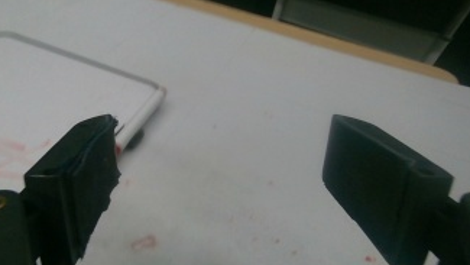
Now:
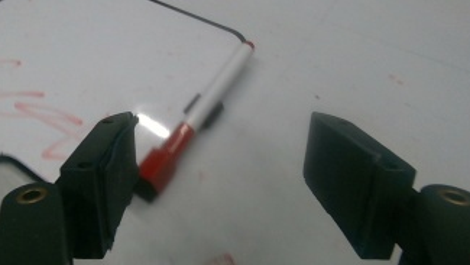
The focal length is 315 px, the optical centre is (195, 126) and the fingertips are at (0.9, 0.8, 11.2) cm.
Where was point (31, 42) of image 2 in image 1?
out of view
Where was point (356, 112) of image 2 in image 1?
[245, 137]
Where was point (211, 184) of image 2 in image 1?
[137, 189]
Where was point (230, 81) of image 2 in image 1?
[148, 115]
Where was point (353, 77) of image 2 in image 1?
[240, 114]
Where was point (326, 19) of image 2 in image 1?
[218, 77]
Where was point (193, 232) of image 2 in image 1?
[122, 222]
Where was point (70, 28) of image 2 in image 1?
[12, 79]
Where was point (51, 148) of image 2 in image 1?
out of view
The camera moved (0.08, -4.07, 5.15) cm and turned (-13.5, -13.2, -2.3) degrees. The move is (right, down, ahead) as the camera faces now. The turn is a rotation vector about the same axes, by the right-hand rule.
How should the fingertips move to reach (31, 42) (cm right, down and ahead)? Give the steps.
Same point in image 1: out of view, so can't triangulate
Depth ~ 22.8 cm
Right of the camera = (x - centre x) * depth / focal length = (31 - 195) * 22.8 / 315 = -11.9 cm
Down from the camera = (y - centre y) * depth / focal length = (42 - 126) * 22.8 / 315 = -6.1 cm
Offset = (right, down, depth) - fingertips = (-11.9, -6.1, 22.8) - (0.9, 0.8, 11.2) = (-12.8, -6.9, 11.6) cm
Is that point where the fingertips would close? no
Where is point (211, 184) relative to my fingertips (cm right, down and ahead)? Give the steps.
Same point in image 1: (137, 189)
Lens distortion: small
Without the rotation = (137, 189) rotated by (13.5, 13.2, 2.3) degrees = (210, 112)
Disparity in y = 112 - 184 = -72 px
Pixels from centre = 112 - 126 = -14 px
Depth = (focal length * move down - pixels from centre * move ahead) / disparity = (315 * (-4.07) - (-14) * 5.15) / (-72) = (-1282.05 - (-72.1)) / (-72) = -1209.95 / (-72) = 16.8 cm
Right of the camera = (x - centre x) * depth / focal length = (211 - 195) * 16.8 / 315 = 0.9 cm
Down from the camera = (y - centre y) * depth / focal length = (184 - 126) * 16.8 / 315 = 3.1 cm
Offset = (right, down, depth) - fingertips = (0.9, 3.1, 16.8) - (0.9, 0.8, 11.2) = (0.0, 2.3, 5.6) cm
Is that point where the fingertips would close? no
